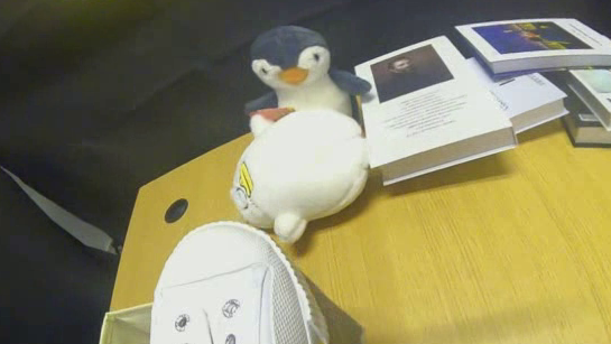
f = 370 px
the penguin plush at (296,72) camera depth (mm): 452
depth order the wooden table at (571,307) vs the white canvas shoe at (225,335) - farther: wooden table
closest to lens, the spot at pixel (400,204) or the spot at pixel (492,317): spot at pixel (492,317)
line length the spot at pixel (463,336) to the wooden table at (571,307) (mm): 114
